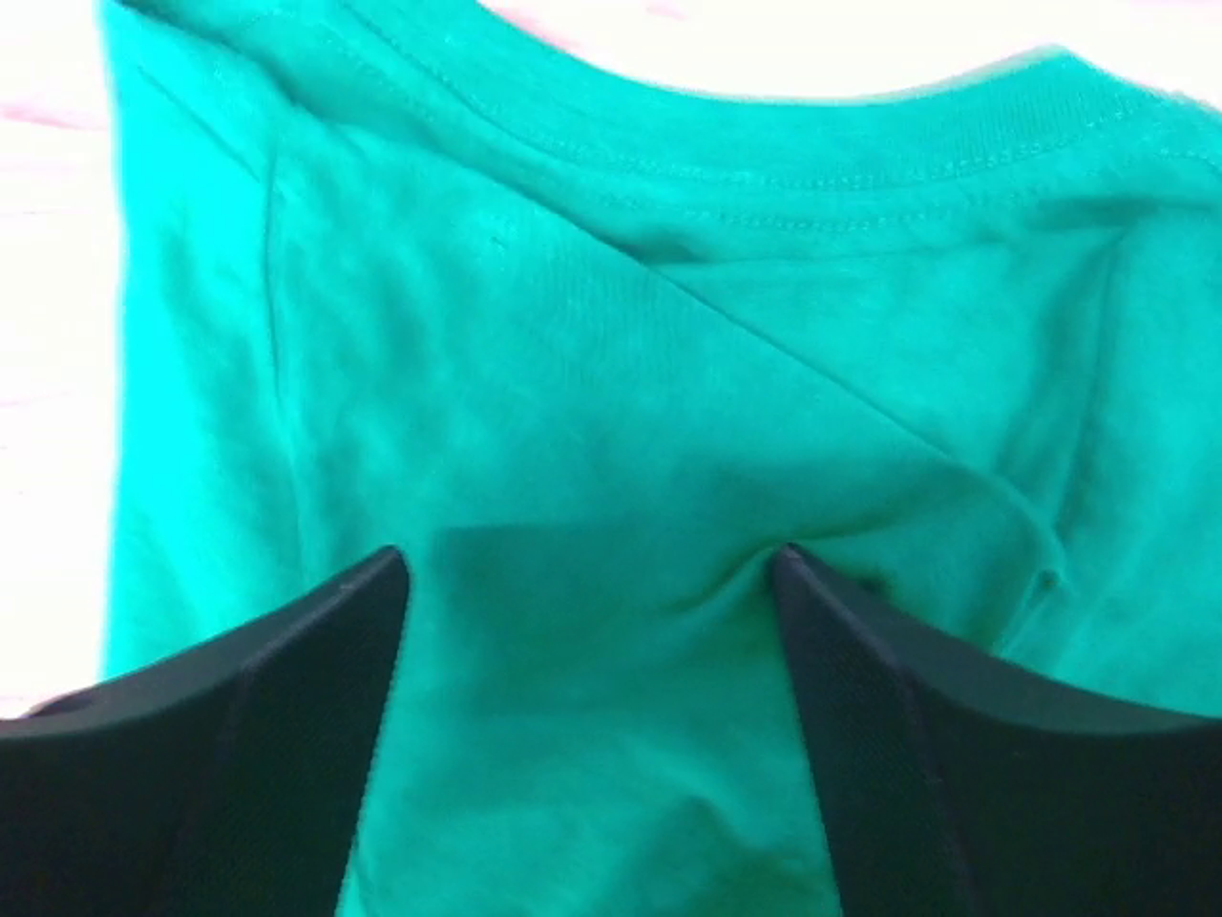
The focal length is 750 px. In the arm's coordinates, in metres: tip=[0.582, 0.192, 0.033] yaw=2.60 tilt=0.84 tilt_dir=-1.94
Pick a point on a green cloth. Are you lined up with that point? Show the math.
Green cloth: at (562, 329)
Spot straight below the gripper: (585, 561)
Offset right in the image: about -0.003 m
Offset up in the image: about 0.045 m
Image right, in the arm's axes = (cos(yaw), sin(yaw)) = (cos(2.60), sin(2.60)) = (-0.857, 0.516)
Image up, in the arm's axes = (-sin(yaw), cos(yaw)) = (-0.516, -0.857)
Move = offset right * image right + offset up * image up = -0.003 * (-0.857, 0.516) + 0.045 * (-0.516, -0.857) = (-0.021, -0.040) m
Goal = tip + move = (0.582, 0.192) + (-0.021, -0.040) = (0.561, 0.152) m
Distance to move = sqrt((-0.021)^2 + (-0.040)^2) = 0.045 m
Lined up (within 0.02 m)? 0.045 >= 0.02, so no
